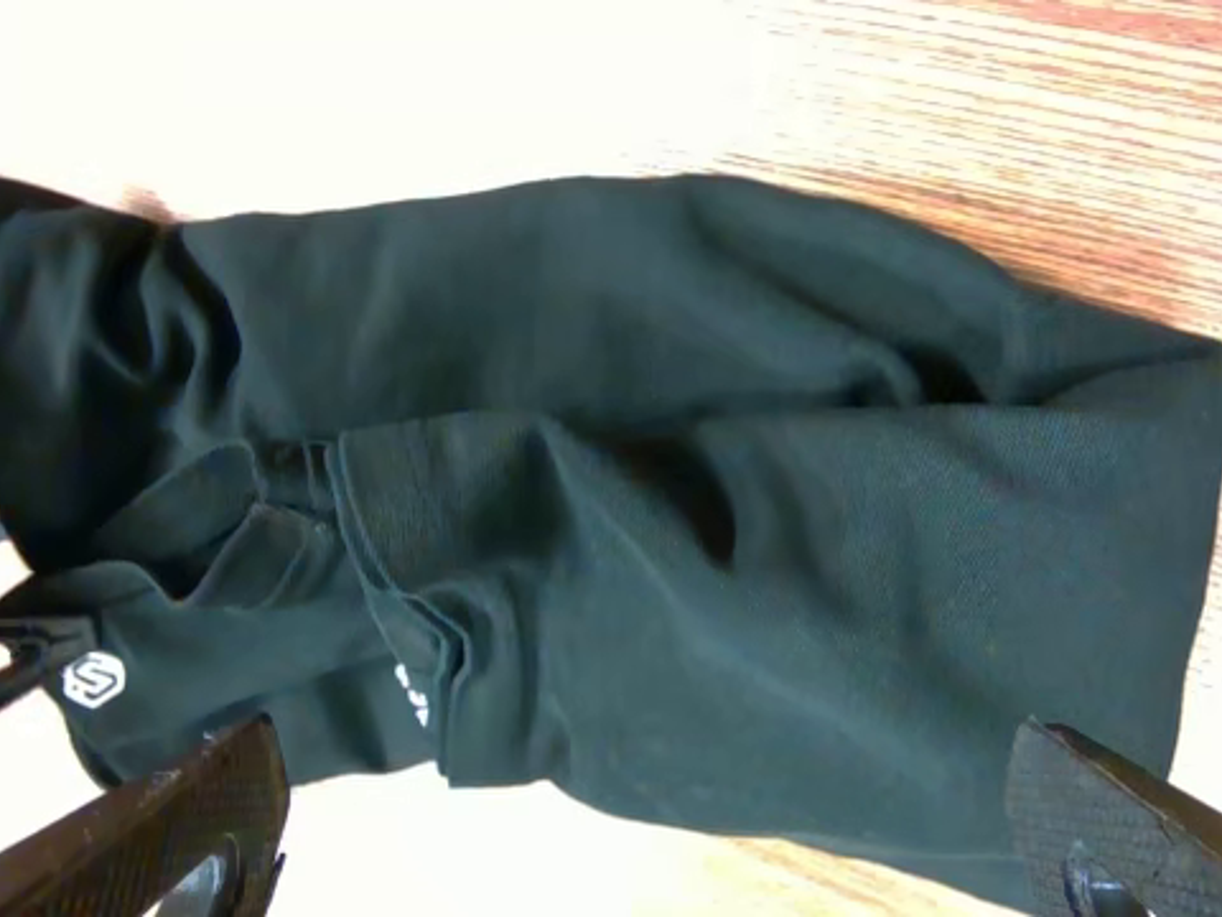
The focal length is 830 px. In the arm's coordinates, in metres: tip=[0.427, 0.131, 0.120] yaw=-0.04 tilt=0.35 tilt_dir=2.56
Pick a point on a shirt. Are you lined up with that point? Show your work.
Shirt: at (698, 513)
Spot straight below the gripper: (800, 497)
Error right in the picture ≈ -0.024 m
Error up in the picture ≈ -0.005 m
Picture right, in the arm's axes = (cos(yaw), sin(yaw)) = (cos(-0.04), sin(-0.04)) = (0.999, -0.040)
Picture up, in the arm's axes = (-sin(yaw), cos(yaw)) = (0.040, 0.999)
Move = error right · picture right + error up · picture up = -0.024 · (0.999, -0.040) + (-0.005) · (0.040, 0.999) = (-0.024, -0.004) m
Target = tip + move = (0.427, 0.131) + (-0.024, -0.004) = (0.403, 0.127) m
Distance to move = √((-0.024)² + (-0.004)²) = 0.024 m
Lined up (within 0.02 m)? 0.024 ≥ 0.02, so no
